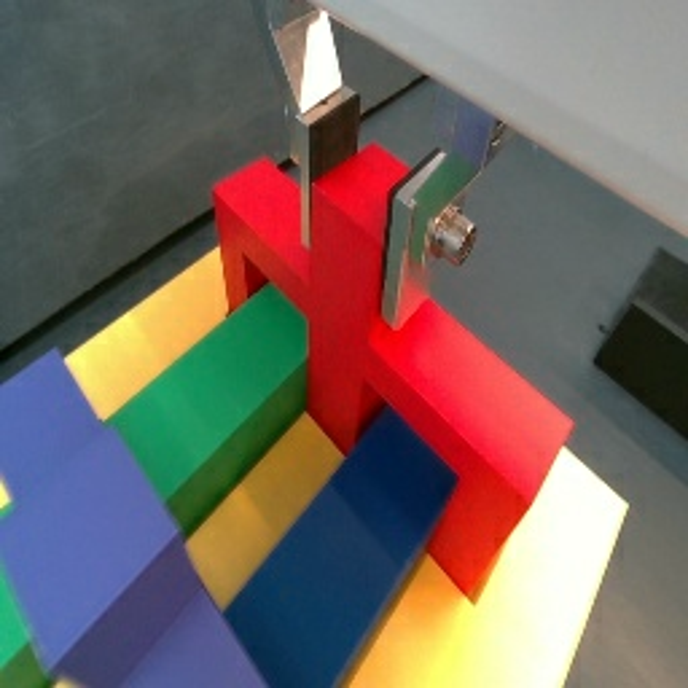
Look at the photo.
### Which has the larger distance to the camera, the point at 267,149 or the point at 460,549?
The point at 267,149

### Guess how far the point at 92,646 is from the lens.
3.5in

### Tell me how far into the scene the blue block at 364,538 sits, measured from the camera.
5.7in

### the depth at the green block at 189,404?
6.4in

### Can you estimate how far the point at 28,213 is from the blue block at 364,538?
10.6in

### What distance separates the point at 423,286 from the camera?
5.3in

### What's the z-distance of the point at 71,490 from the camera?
3.9in

